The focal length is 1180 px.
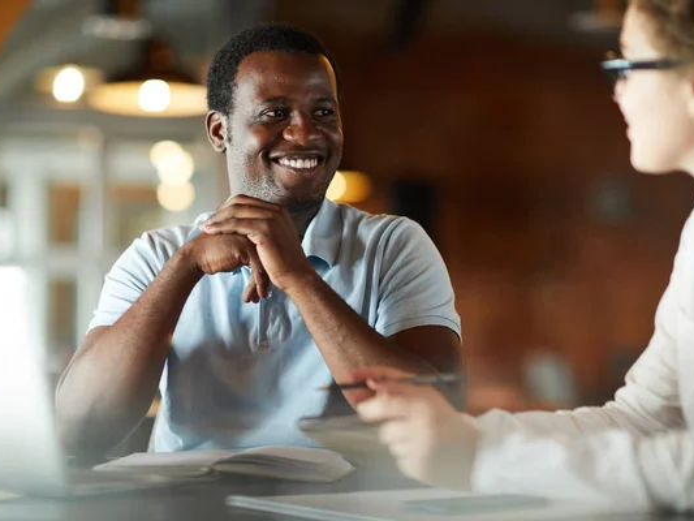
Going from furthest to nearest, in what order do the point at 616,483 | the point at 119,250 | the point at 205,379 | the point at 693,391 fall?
the point at 119,250 → the point at 205,379 → the point at 693,391 → the point at 616,483

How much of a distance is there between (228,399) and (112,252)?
527cm

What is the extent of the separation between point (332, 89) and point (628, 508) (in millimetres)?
1243

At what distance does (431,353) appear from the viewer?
84.1 inches

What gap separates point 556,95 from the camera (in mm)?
9054

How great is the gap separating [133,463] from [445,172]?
726 centimetres

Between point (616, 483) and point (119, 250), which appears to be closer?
point (616, 483)

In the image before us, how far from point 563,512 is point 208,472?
545 mm

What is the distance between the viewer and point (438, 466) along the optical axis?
1.35 metres

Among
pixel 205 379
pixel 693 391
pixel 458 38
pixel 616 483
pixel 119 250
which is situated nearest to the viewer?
pixel 616 483

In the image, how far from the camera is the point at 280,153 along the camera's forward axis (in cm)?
225

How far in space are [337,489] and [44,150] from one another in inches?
256

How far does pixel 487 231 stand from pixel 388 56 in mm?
1525

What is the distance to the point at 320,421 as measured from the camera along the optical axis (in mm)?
1397

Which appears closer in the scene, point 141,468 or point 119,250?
point 141,468

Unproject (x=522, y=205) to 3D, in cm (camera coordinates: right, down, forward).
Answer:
(134, -42, 900)

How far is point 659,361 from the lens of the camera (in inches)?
65.6

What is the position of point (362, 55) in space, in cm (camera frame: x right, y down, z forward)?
(11, -149, 854)

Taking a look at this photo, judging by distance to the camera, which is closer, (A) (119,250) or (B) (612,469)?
(B) (612,469)

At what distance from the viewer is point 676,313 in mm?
1572

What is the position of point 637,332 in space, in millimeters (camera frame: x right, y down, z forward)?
(2276, 566, 9259)

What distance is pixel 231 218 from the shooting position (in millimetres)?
2122

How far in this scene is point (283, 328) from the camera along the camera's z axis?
2.20m
